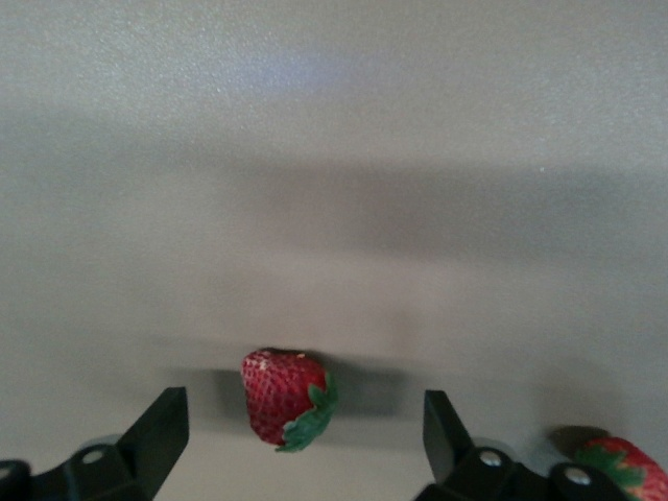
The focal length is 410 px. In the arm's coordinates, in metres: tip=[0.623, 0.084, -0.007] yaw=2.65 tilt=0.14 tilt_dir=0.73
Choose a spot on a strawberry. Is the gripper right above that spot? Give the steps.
Strawberry: pixel (290, 391)
Spot straight below the gripper: (310, 399)
Offset right in the image ≈ -0.004 m
Offset up in the image ≈ 0.018 m
Image right, in the arm's axes = (cos(yaw), sin(yaw)) = (cos(2.65), sin(2.65)) = (-0.882, 0.472)
Image up, in the arm's axes = (-sin(yaw), cos(yaw)) = (-0.472, -0.882)
Move = offset right · image right + offset up · image up = -0.004 · (-0.882, 0.472) + 0.018 · (-0.472, -0.882) = (-0.005, -0.018) m
Target = tip + move = (0.623, 0.084) + (-0.005, -0.018) = (0.618, 0.066) m
Distance to move = √((-0.005)² + (-0.018)²) = 0.019 m
Lined up (within 0.02 m)? 0.019 < 0.02, so yes
